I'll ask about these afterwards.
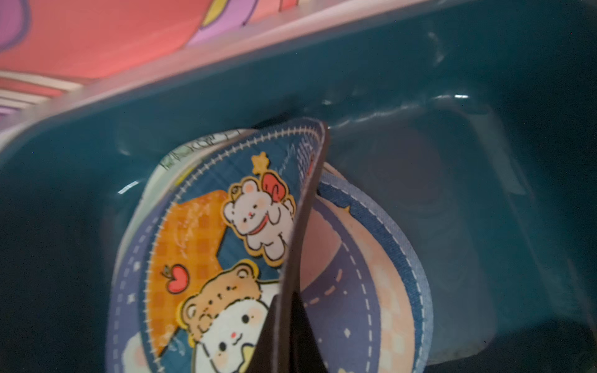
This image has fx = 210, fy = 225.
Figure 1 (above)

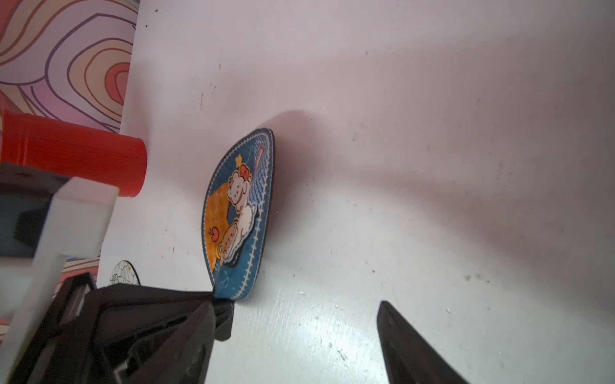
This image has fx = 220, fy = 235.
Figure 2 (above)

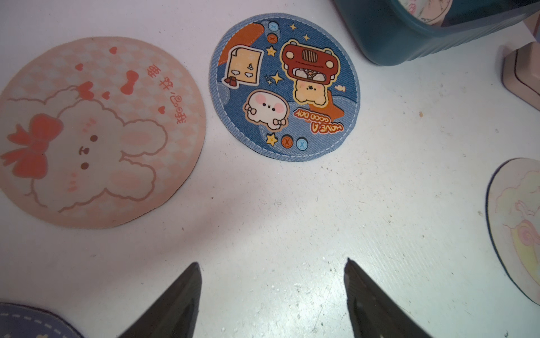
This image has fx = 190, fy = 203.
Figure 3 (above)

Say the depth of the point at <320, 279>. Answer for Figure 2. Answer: 179 millimeters
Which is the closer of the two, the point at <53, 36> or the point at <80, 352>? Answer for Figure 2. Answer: the point at <80, 352>
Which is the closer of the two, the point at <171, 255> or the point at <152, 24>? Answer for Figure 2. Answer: the point at <171, 255>
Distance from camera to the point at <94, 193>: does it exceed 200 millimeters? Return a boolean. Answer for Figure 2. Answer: false
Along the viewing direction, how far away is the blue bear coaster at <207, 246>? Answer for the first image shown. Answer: 132 millimeters
